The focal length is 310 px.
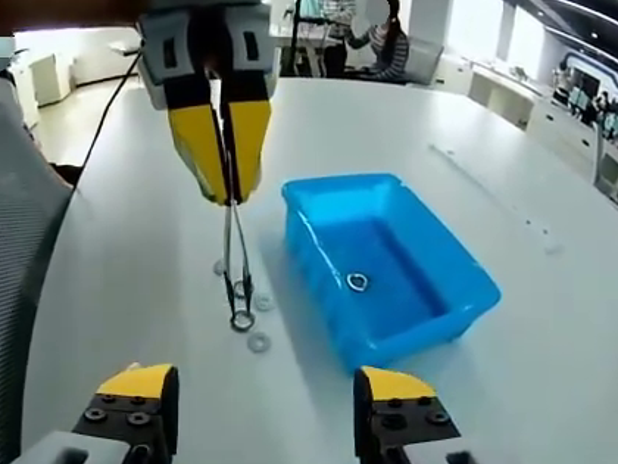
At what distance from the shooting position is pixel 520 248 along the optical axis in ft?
1.09

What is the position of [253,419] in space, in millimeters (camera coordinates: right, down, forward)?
(-30, 113, 162)

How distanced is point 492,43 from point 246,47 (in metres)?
5.80

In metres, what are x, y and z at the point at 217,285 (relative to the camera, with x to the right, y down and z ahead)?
(-0.073, 0.042, 0.237)

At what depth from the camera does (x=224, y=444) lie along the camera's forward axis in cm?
14.6

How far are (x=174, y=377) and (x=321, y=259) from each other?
134mm

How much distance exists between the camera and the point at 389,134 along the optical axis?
539 mm

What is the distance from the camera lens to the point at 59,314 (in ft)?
0.60

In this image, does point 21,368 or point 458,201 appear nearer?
point 21,368

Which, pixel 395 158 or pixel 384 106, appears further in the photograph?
pixel 384 106

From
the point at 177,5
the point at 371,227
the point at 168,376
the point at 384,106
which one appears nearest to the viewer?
the point at 168,376

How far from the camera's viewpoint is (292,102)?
617 mm

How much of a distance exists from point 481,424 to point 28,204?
46.4 centimetres

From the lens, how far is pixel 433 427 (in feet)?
0.22

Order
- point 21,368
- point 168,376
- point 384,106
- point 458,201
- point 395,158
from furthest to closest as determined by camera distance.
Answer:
1. point 384,106
2. point 395,158
3. point 458,201
4. point 21,368
5. point 168,376

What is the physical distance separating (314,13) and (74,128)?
2.28m

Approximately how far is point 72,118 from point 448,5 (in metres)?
5.01

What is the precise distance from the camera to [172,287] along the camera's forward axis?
22.8 cm

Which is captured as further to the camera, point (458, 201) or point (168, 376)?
point (458, 201)

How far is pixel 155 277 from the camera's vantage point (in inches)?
9.11

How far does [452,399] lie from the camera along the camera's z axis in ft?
0.60

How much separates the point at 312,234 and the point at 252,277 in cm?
6.5

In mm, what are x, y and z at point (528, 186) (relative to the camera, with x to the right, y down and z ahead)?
(427, -85, 485)
